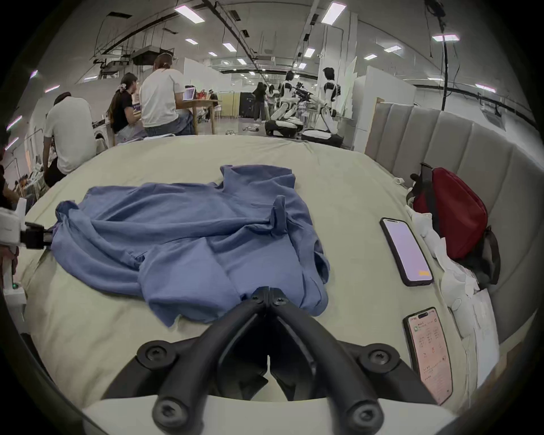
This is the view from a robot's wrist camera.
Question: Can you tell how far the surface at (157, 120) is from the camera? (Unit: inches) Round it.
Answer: 39

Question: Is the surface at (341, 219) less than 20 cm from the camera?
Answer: No.

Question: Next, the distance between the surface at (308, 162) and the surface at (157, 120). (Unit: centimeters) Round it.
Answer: 134

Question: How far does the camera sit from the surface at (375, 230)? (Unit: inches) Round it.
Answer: 11

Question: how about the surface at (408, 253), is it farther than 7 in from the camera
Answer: Yes.

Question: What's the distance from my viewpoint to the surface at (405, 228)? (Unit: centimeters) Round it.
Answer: 27

